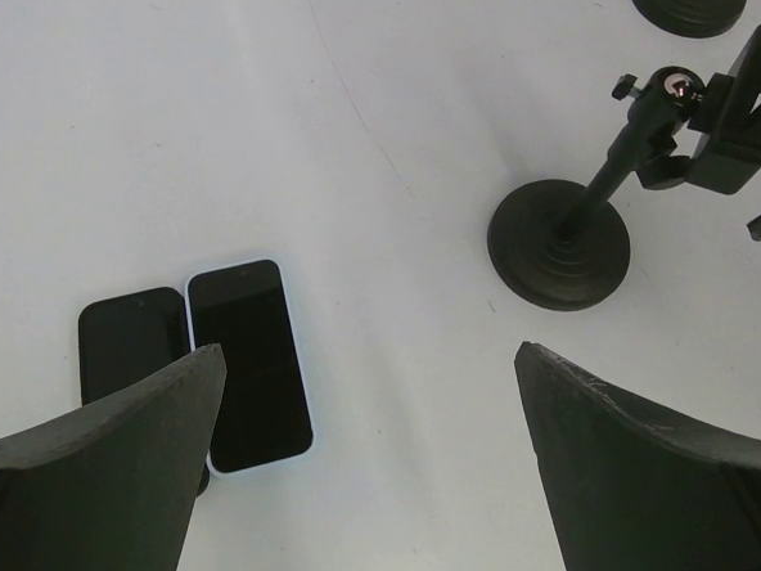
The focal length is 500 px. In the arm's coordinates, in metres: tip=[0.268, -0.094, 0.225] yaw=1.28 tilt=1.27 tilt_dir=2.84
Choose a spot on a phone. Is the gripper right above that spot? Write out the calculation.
Phone: at (237, 304)
Where the gripper would land: (367, 432)
Gap right in the picture ≈ -0.096 m
Gap up in the picture ≈ 0.091 m
Picture right, in the arm's axes = (cos(yaw), sin(yaw)) = (cos(1.28), sin(1.28)) = (0.287, 0.958)
Picture up, in the arm's axes = (-sin(yaw), cos(yaw)) = (-0.958, 0.287)
Move = gap right × picture right + gap up × picture up = -0.096 × (0.287, 0.958) + 0.091 × (-0.958, 0.287) = (-0.115, -0.066) m
Goal = tip + move = (0.268, -0.094) + (-0.115, -0.066) = (0.153, -0.160) m
Length of the move = √((-0.115)² + (-0.066)²) = 0.133 m
Lined up (within 0.02 m)? 0.133 ≥ 0.02, so no
